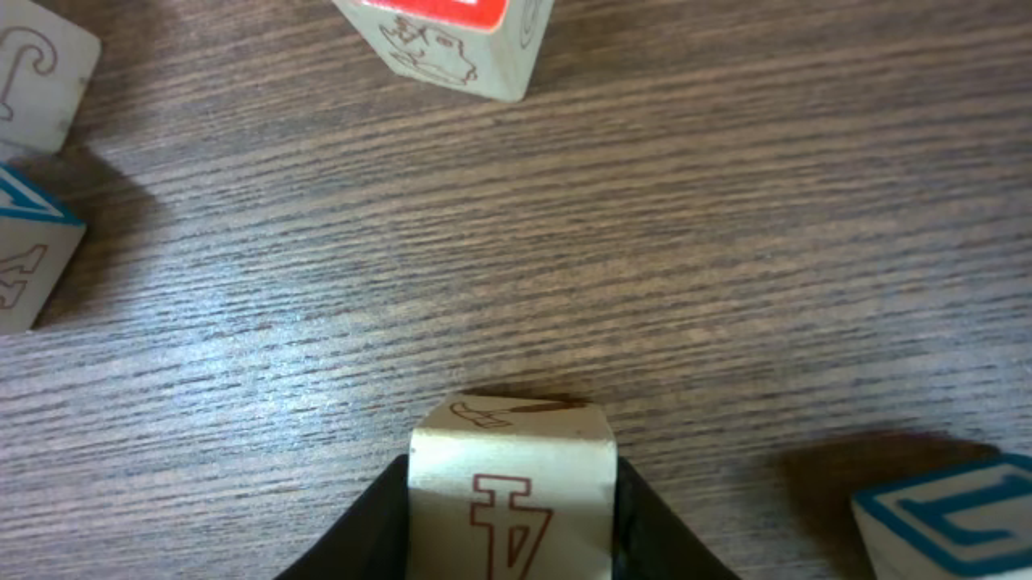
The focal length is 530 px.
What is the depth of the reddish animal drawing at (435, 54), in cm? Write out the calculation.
Actual span ≈ 1.9 cm
Endpoints: (381, 27), (476, 74)
Span in pixels = √((476 − 381)² + (74 − 27)²) = 106 px
Distance from the camera = focal length × actual span / span in pixels = 530 × 1.9 / 106 = 9.5 cm
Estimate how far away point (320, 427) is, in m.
0.114
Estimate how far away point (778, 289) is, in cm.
10.2
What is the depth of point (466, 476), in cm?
7.9
